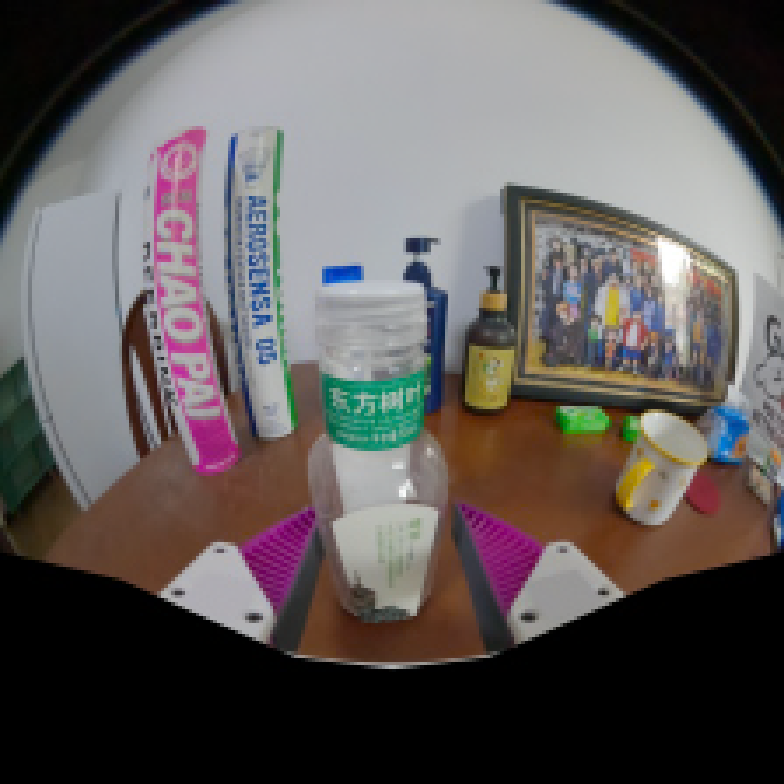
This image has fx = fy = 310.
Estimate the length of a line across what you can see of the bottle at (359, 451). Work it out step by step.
Real size ≈ 5.2 cm
Edges: (313, 451), (439, 451)
Apparent size = 439 - 313 = 126 px
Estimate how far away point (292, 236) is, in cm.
52.8
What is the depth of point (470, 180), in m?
0.421
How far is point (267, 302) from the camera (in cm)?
30.3
